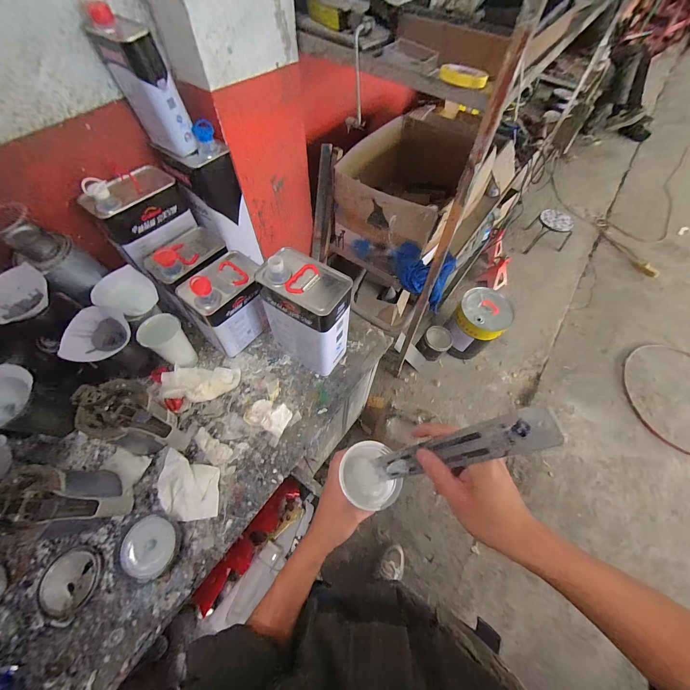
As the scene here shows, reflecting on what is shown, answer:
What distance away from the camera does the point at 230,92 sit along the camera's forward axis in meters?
0.611

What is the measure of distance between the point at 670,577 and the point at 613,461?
0.458 m

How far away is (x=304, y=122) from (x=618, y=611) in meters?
1.060

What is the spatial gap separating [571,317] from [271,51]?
198.2 cm

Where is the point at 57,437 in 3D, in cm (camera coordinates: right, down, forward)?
(-63.7, 20.4, 64.0)

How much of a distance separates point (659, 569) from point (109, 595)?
197.4 centimetres

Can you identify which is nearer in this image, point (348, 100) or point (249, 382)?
point (249, 382)

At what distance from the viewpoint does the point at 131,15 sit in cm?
51.3

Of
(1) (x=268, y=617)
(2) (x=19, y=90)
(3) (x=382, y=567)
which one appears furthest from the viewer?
(3) (x=382, y=567)

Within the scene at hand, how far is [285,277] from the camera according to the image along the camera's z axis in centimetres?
53.6

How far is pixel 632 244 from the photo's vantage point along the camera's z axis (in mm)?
2003

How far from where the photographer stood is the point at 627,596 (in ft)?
0.753

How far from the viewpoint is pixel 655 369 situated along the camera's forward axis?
1571mm

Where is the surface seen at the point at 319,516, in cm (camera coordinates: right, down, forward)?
(-3.6, 24.2, 40.8)

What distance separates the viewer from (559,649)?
1.091 m

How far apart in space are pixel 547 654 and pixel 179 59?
211.6 centimetres

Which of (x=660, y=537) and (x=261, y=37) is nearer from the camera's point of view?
(x=261, y=37)

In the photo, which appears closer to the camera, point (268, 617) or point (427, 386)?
point (268, 617)

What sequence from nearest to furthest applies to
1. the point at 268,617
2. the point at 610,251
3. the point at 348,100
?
the point at 268,617 < the point at 348,100 < the point at 610,251

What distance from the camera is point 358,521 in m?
0.406

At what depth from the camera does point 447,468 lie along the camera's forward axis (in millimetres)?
292

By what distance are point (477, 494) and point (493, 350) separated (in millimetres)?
1568

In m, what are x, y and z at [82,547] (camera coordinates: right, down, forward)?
(-0.470, 0.362, 0.518)
